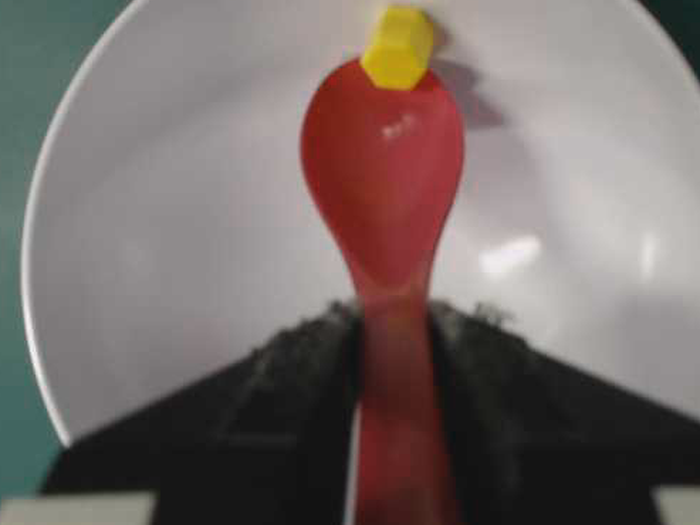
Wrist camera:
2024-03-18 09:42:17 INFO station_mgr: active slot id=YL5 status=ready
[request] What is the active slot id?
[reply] YL5
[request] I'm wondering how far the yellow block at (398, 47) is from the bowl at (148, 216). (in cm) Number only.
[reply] 8.5
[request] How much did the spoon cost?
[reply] Can't tell from the photo.
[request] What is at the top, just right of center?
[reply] It is a small yellow block.
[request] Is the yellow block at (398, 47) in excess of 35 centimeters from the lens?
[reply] No
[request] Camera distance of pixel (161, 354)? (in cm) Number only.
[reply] 23.6
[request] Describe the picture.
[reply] A dark gripper holds a red spoon over a white bowl, with a small yellow block at the spoon's tip.
